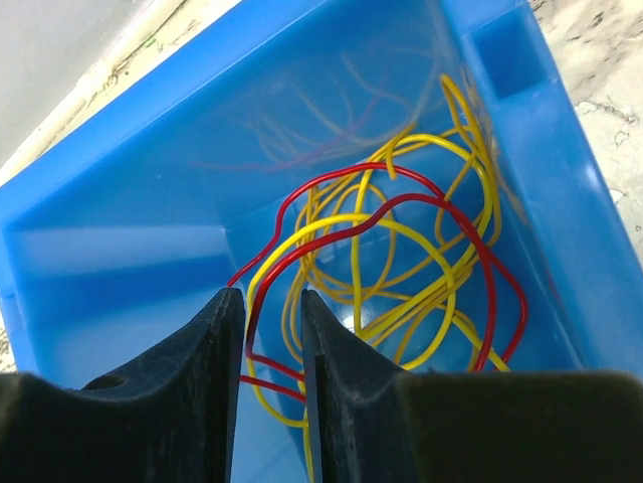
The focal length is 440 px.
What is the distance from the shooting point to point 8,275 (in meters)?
0.12

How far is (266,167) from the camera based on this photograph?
15.7 centimetres

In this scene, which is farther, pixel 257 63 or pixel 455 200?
pixel 455 200

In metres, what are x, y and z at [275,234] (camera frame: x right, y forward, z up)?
(-0.022, 0.205, 0.003)

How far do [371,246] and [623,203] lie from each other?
0.09 metres

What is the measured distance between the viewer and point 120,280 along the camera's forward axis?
153 mm

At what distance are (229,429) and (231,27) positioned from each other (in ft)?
0.33

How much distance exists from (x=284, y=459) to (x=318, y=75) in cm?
16.8

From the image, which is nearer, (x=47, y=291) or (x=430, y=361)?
(x=47, y=291)

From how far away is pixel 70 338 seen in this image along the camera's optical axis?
13.0 centimetres

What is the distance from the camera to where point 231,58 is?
0.299 ft

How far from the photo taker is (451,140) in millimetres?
174

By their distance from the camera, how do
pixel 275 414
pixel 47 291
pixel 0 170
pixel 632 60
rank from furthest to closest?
pixel 0 170, pixel 275 414, pixel 632 60, pixel 47 291

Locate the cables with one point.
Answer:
(359, 171)

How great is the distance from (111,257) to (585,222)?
0.14 metres

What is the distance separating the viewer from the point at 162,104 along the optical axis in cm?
9.8

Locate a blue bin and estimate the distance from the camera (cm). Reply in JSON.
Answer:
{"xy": [109, 252], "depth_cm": 15.1}

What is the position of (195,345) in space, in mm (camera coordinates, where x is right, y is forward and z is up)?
(-27, 92, -22)

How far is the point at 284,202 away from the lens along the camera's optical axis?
19.9cm
